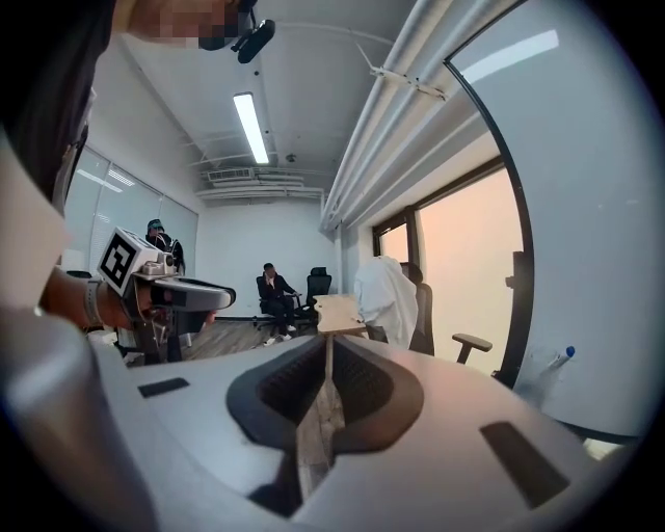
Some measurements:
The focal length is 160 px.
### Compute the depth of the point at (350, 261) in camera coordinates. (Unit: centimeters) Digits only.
295.1

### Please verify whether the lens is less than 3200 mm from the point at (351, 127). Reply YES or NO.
YES

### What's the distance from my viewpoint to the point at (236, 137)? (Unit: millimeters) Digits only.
1974

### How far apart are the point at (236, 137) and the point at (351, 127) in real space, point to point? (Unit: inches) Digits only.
75.1

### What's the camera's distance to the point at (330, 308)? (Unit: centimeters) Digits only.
152.2

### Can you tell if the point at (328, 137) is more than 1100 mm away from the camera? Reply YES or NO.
YES

